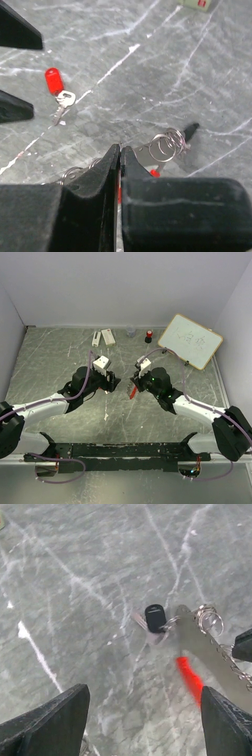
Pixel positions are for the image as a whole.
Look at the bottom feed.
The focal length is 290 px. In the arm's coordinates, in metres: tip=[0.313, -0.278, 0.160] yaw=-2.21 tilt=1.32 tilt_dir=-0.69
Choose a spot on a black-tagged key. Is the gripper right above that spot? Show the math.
Black-tagged key: at (155, 617)
Going straight down, the gripper lands at: (132, 741)
Error right in the image ≈ 0.019 m
Error up in the image ≈ 0.136 m
Image right, in the arm's axes = (cos(yaw), sin(yaw)) = (cos(-2.21), sin(-2.21)) = (-0.597, -0.803)
Image up, in the arm's axes = (-sin(yaw), cos(yaw)) = (0.803, -0.597)
Move = error right × image right + error up × image up = 0.019 × (-0.597, -0.803) + 0.136 × (0.803, -0.597) = (0.098, -0.096) m
New position = tip + move = (0.313, -0.278) + (0.098, -0.096) = (0.411, -0.374) m
Distance to move = √(0.098² + (-0.096)²) = 0.137 m
Lined up (within 0.02 m)? 0.137 ≥ 0.02, so no
